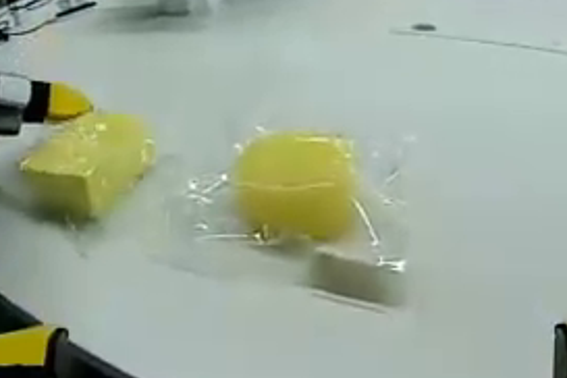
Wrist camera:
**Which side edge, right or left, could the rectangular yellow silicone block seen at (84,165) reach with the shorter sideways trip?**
Left.

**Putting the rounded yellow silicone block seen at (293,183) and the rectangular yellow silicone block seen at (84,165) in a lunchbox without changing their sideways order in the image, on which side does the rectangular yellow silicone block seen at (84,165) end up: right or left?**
Left.

